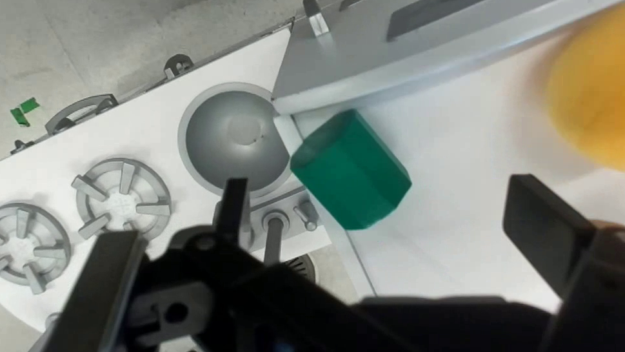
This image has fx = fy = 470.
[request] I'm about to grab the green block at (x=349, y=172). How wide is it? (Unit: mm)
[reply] 50 mm.
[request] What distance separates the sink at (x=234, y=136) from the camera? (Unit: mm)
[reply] 653 mm.
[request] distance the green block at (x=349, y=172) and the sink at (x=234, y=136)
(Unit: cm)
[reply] 46.9 cm.
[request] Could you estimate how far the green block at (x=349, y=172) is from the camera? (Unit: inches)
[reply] 7.8 in.
